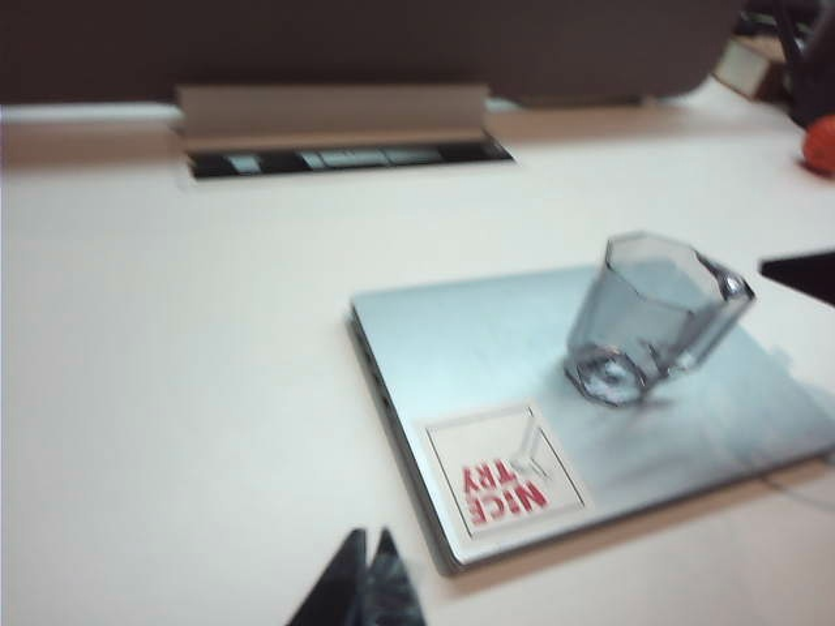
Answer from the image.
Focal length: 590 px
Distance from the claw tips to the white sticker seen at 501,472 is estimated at 28.4 cm.
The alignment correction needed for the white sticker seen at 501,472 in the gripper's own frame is 5.2 cm right and 18.4 cm down.
